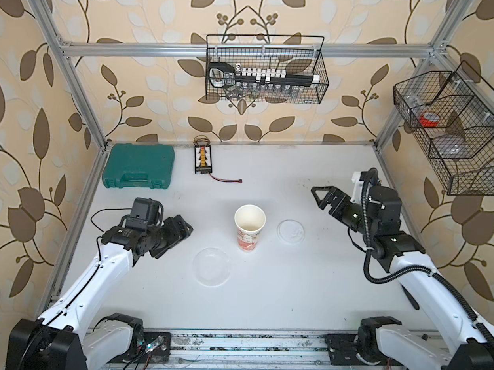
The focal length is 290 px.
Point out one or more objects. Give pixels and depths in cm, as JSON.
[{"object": "white black connector strip", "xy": [251, 73], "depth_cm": 83.0}, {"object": "black handled scissors", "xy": [225, 67], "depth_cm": 82.0}, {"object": "red item in basket", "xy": [426, 122], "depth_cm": 83.1}, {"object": "clear plastic bag in basket", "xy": [448, 145], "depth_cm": 81.0}]
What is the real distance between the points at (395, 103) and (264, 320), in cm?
76.2
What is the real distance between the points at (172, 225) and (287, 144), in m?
0.68
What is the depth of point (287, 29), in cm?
90.2
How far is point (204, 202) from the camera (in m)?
1.13
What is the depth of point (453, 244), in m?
0.88
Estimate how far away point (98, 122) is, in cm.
120.1
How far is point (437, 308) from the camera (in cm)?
47.3
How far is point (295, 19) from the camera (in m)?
0.88
